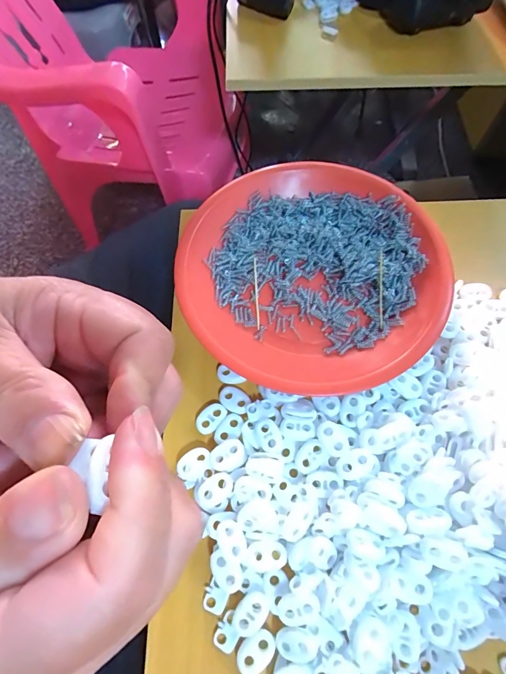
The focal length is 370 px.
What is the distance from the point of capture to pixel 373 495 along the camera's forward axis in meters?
0.205

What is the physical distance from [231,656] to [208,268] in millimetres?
241

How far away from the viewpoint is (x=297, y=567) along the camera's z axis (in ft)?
0.663

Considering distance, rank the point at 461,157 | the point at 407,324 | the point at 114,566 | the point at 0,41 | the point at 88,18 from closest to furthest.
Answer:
1. the point at 114,566
2. the point at 407,324
3. the point at 0,41
4. the point at 88,18
5. the point at 461,157

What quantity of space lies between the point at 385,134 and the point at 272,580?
1.256 meters

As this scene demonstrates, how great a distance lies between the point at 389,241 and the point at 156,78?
0.775 metres

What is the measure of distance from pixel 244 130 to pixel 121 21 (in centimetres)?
58.7

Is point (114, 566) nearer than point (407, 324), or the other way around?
point (114, 566)

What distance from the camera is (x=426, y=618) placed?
7.38 inches

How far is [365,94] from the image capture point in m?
0.943

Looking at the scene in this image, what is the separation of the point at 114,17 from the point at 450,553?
1302 millimetres

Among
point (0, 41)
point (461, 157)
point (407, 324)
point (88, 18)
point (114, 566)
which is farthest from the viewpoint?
point (461, 157)

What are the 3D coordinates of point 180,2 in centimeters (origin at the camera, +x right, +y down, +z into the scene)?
(-16.6, -76.3, 83.6)

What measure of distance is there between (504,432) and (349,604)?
0.131 m

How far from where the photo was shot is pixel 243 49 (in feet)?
1.423

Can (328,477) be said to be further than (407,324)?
No

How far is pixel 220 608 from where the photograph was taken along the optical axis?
0.204m

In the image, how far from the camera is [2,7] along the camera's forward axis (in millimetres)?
659

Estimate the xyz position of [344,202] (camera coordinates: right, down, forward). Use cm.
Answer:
(7.5, -11.0, 29.8)

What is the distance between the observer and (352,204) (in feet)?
0.974

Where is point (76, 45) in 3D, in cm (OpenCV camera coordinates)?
(-36.9, -60.9, 76.5)

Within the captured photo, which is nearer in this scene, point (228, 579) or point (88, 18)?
point (228, 579)

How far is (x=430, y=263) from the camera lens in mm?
265
